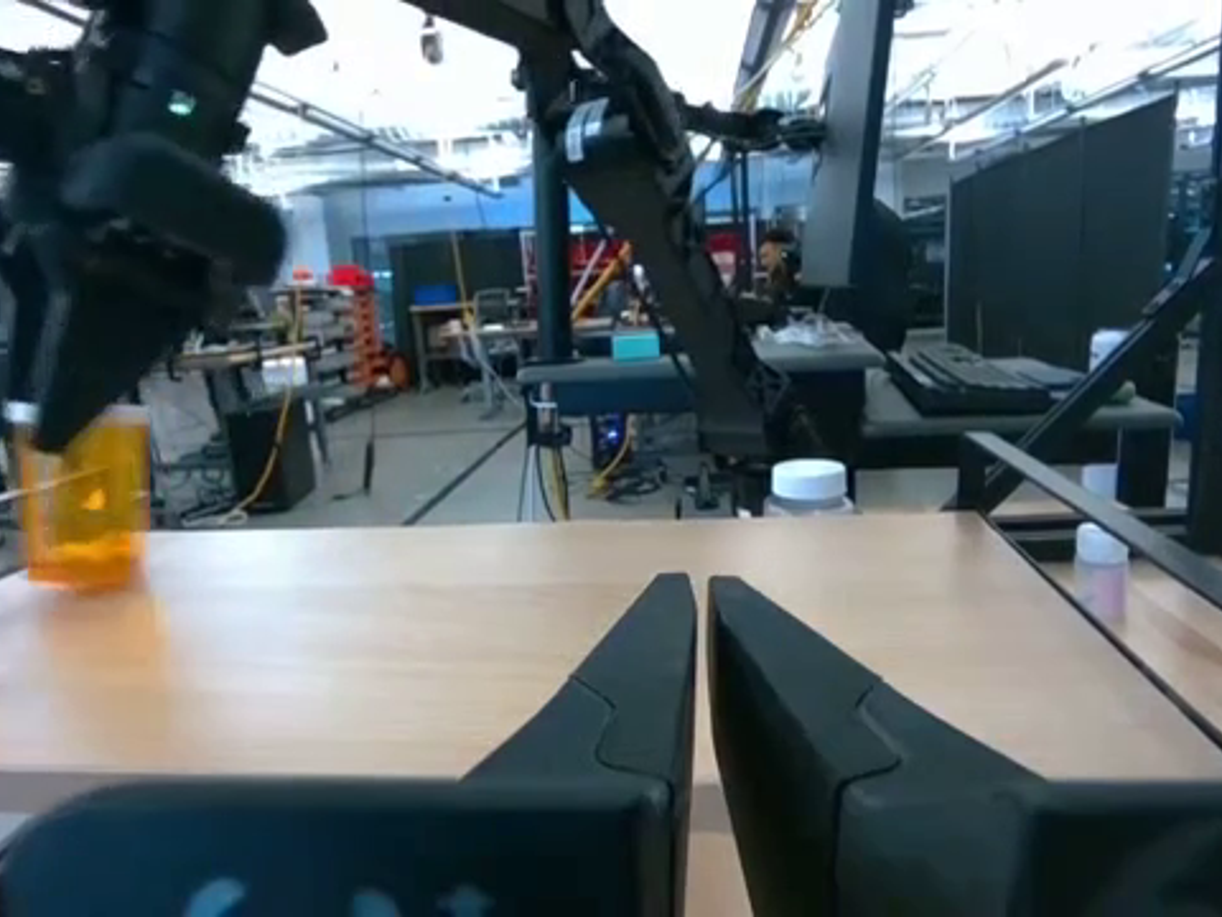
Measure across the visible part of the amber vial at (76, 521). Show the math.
True size ≈ 5.9 cm
Edges: (76, 441), (76, 589)
Apparent size = 589 - 441 = 148 px
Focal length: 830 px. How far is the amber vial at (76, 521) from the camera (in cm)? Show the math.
Depth = focal length × true size / apparent size = 830 × 5.9 / 148 = 33.1 cm
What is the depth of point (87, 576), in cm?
31.7
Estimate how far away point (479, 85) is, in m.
4.181
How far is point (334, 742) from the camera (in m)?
0.200
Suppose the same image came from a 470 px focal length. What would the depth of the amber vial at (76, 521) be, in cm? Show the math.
Depth = focal length × true size / apparent size = 470 × 5.9 / 148 = 18.7 cm
